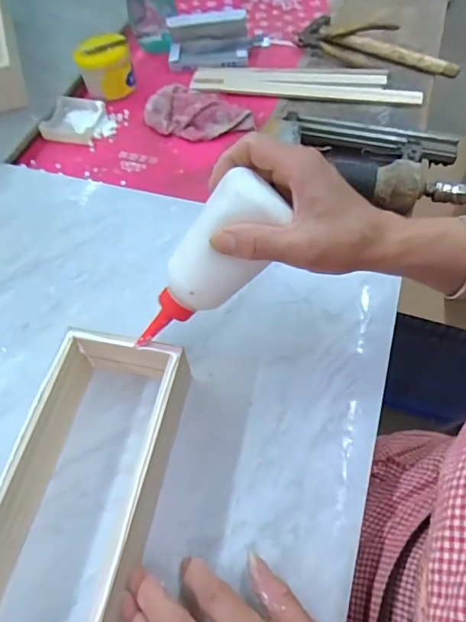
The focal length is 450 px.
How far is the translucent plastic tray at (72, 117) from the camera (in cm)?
64.6
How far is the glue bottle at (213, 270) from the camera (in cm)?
32.7
